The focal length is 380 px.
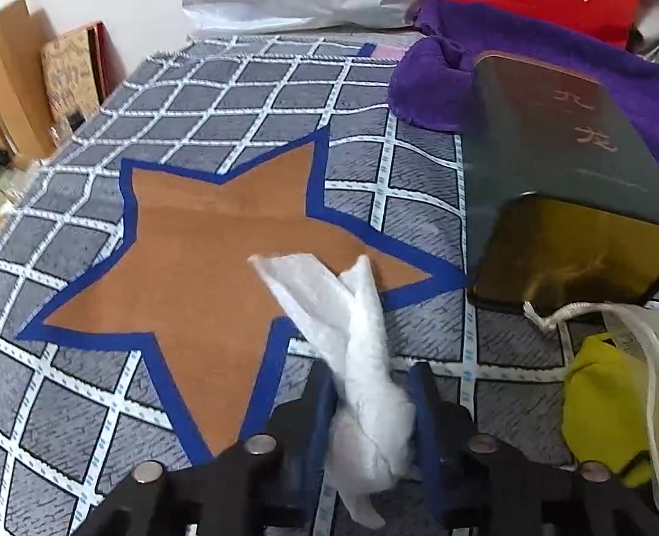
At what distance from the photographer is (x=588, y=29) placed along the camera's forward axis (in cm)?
27.7

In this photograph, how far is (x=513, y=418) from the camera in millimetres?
111

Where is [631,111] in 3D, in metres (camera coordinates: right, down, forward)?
(0.273, -0.150, 0.241)

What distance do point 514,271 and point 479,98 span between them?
0.081 m

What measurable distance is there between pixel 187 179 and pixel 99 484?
0.153 m

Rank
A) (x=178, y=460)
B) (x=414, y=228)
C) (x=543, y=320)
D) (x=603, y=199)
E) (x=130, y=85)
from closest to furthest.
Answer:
(x=603, y=199) < (x=178, y=460) < (x=543, y=320) < (x=414, y=228) < (x=130, y=85)

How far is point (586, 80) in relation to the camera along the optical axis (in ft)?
0.473

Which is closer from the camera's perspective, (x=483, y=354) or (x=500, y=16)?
(x=483, y=354)

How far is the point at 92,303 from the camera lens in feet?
0.477

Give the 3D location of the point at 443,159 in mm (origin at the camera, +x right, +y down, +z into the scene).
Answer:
(63, -61, 196)

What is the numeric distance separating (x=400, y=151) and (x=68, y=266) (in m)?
0.182

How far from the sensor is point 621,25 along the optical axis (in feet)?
0.838

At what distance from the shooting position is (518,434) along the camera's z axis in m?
0.107

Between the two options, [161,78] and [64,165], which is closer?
[64,165]

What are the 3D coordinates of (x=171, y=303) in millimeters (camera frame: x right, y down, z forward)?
(-66, 14, 146)

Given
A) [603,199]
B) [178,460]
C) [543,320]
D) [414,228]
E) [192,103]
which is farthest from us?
[192,103]

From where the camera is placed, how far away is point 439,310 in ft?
0.454

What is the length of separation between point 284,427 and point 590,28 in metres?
0.464

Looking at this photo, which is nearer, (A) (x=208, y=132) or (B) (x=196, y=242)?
(B) (x=196, y=242)

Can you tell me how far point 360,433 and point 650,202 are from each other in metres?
0.120

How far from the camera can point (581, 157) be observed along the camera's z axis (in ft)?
0.328

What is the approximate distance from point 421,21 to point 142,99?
0.238m

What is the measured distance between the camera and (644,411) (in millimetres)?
72
